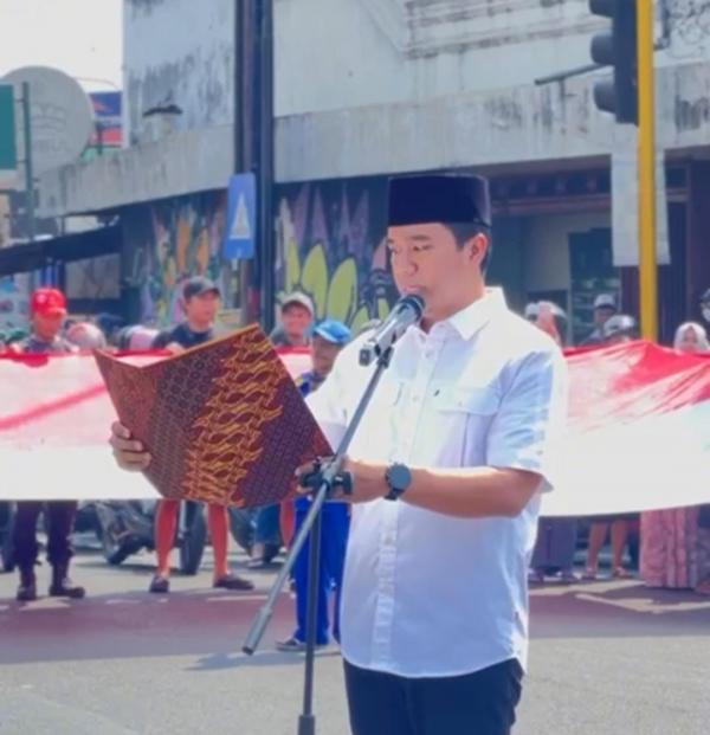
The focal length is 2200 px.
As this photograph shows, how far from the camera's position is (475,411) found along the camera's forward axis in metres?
4.76

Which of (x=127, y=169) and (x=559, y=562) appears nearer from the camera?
(x=559, y=562)

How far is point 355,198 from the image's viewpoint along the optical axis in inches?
992

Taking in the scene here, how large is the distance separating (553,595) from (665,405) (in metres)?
1.42

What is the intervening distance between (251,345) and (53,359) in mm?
9615

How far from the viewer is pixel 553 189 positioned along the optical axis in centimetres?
2367

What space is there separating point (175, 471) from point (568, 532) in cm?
1005

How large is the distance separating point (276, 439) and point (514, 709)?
79 centimetres

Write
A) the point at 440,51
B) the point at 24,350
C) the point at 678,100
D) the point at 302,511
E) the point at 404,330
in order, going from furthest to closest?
the point at 440,51 > the point at 678,100 > the point at 24,350 > the point at 302,511 > the point at 404,330

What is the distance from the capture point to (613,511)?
1309 centimetres

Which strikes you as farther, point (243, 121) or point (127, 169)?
point (127, 169)

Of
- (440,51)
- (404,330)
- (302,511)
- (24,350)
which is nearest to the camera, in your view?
(404,330)

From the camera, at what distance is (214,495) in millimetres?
4840

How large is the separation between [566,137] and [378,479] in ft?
57.2

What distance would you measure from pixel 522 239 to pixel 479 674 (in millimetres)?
20241

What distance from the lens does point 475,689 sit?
4.75 metres

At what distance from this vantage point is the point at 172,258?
29.5 metres

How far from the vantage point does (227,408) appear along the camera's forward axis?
15.6 ft

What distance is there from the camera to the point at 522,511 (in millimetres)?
4781

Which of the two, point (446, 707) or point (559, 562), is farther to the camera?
point (559, 562)

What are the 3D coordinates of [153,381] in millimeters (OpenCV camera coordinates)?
(-434, 31, 4738)

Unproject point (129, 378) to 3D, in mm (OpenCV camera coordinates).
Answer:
(-488, 23, 4770)

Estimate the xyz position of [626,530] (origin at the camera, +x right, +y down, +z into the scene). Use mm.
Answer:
(1888, 1135, 15320)
